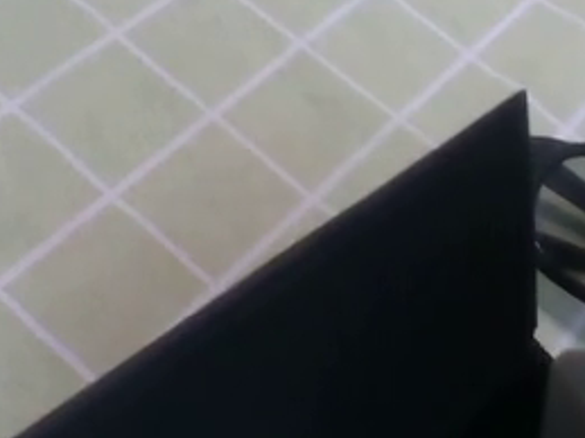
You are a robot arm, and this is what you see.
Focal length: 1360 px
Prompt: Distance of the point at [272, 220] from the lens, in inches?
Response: Maybe 15.3 inches.

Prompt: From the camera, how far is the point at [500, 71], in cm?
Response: 45.9 centimetres or so.

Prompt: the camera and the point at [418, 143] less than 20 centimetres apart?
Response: nope

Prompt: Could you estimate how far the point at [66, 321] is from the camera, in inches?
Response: The depth is 13.6 inches.

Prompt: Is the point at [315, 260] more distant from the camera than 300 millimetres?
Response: nope

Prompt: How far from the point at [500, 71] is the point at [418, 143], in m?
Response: 0.052 metres

